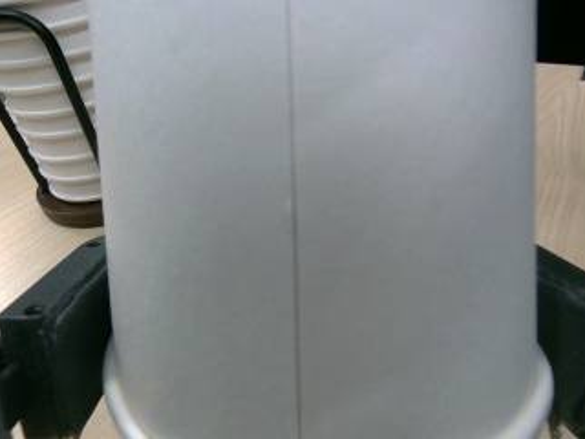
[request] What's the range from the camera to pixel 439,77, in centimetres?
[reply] 4.7 cm
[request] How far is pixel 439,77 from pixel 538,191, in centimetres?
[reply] 24.5 cm
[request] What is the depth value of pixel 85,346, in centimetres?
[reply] 6.7 cm
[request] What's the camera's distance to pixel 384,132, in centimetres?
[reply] 4.7 cm
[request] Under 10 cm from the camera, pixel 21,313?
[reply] yes
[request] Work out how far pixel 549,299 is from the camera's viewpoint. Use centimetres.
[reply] 7.1 cm
